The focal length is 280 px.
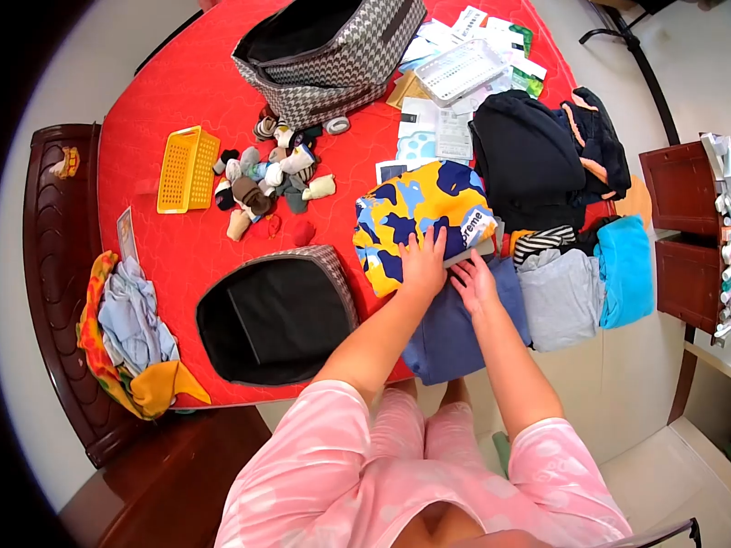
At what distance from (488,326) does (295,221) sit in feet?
1.89

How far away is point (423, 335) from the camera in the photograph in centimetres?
59.0

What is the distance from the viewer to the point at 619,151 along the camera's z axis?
0.42 m

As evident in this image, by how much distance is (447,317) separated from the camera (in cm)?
57.8

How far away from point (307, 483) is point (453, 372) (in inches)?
17.87

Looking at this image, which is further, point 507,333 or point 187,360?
point 187,360

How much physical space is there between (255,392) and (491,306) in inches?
34.65

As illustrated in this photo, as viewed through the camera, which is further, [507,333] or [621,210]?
[621,210]

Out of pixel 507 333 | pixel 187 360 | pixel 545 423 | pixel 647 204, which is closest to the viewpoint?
pixel 545 423

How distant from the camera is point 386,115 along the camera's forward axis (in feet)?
2.22

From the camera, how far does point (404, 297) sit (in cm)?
45.7

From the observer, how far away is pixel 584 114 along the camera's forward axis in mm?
435

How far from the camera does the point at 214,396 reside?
3.225ft

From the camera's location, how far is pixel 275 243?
2.608ft

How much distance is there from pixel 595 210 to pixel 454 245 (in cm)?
49.0

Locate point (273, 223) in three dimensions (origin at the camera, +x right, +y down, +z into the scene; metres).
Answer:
(-0.266, -0.142, 0.767)

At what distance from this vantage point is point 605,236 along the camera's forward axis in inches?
20.35

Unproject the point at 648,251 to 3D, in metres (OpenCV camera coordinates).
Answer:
(0.734, -0.071, 0.452)

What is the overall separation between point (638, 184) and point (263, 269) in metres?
1.39

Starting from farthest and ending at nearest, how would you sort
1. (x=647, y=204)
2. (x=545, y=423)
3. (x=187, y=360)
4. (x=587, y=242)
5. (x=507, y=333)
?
(x=187, y=360), (x=647, y=204), (x=587, y=242), (x=507, y=333), (x=545, y=423)

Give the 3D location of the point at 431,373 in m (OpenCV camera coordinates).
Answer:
(0.141, 0.221, 0.582)

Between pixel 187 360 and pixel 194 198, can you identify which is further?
pixel 187 360

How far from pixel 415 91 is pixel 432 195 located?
328mm
